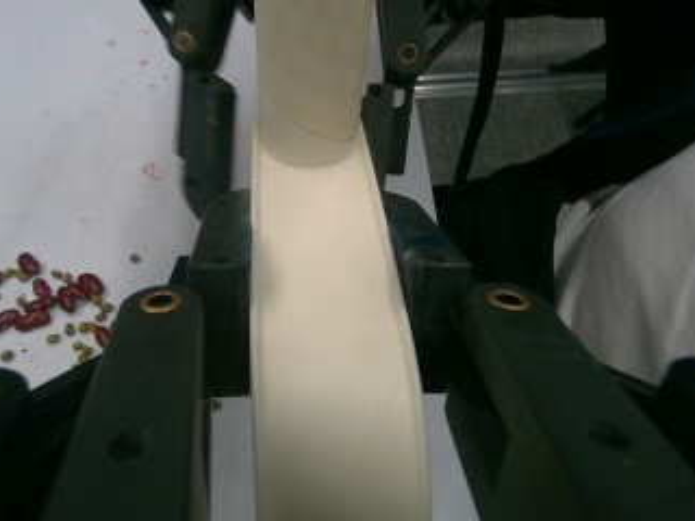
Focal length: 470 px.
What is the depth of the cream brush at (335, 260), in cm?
8.7
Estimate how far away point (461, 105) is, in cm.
104.3
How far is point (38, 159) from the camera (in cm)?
28.4
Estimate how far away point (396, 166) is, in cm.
14.5
